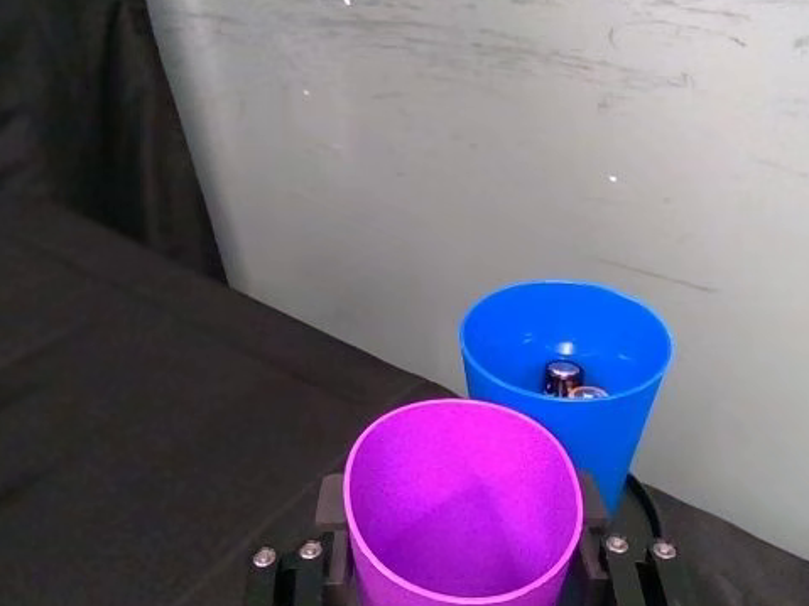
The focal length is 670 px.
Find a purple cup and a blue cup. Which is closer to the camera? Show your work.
Purple cup: pixel (461, 490), depth: about 15.0 cm
Blue cup: pixel (524, 328), depth: about 23.4 cm
Comparison: 15.0 < 23.4
Closer to the camera: purple cup
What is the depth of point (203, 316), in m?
0.54
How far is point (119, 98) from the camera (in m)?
0.85
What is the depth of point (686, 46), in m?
0.53
